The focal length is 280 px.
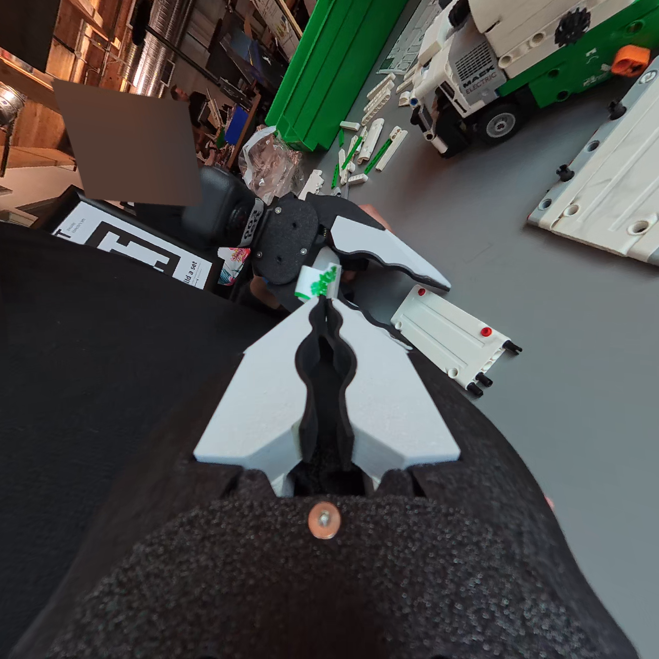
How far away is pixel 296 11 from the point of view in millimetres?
3329

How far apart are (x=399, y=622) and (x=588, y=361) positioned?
0.151 m

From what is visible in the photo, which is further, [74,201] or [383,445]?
[74,201]

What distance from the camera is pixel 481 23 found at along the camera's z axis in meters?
0.151

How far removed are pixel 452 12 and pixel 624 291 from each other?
0.647ft

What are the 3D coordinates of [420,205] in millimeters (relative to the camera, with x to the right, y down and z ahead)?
(89, -120, 268)

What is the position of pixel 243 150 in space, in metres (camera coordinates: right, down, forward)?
(-0.188, -0.394, 0.608)

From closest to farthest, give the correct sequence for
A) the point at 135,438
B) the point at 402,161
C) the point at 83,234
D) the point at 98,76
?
the point at 135,438 → the point at 402,161 → the point at 83,234 → the point at 98,76

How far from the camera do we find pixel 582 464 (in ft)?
0.407

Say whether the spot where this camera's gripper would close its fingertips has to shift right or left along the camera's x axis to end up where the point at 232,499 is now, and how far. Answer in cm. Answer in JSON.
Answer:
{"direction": "left", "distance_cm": 1.8}

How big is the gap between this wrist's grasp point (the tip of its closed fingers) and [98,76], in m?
7.681

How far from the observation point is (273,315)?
35.8 centimetres

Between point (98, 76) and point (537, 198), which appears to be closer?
point (537, 198)

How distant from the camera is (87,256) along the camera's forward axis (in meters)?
0.266

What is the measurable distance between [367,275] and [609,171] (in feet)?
0.629

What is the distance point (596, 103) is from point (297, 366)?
0.242m

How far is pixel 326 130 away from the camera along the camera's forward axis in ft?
1.653

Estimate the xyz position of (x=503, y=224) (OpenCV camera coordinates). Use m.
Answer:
(0.121, -0.073, 0.192)

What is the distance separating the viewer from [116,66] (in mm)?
4945

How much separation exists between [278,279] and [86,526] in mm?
184

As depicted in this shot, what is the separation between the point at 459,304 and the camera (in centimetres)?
20.0

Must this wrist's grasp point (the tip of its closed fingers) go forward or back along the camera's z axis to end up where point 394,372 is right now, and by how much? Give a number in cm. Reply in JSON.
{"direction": "back", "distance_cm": 6.5}

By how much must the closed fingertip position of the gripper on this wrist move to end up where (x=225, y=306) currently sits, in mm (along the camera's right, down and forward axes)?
(-121, -12, 172)

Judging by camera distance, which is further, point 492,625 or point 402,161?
point 402,161

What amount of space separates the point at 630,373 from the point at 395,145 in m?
0.326

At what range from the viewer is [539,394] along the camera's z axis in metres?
0.145

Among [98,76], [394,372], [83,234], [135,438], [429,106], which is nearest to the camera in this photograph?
[394,372]
